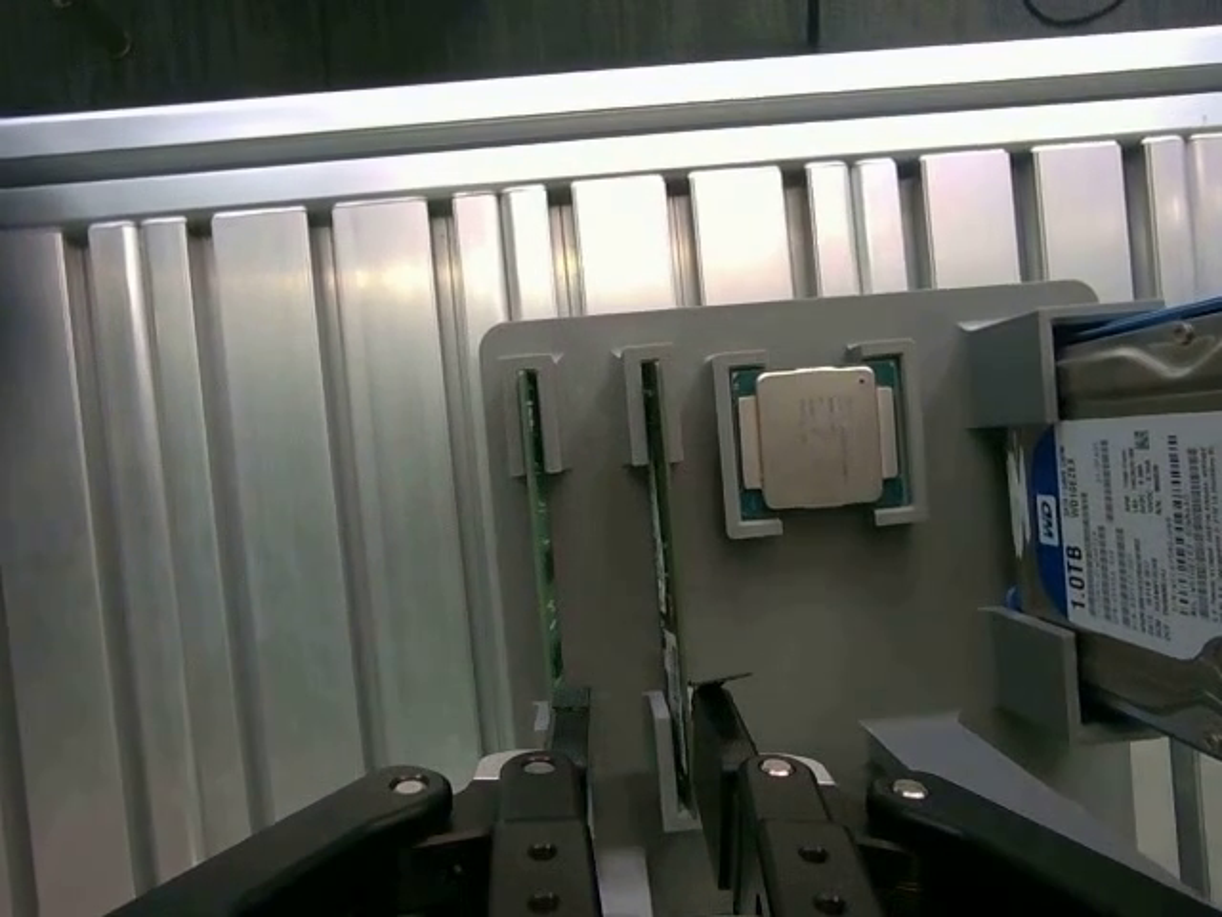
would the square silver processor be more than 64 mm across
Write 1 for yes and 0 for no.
0
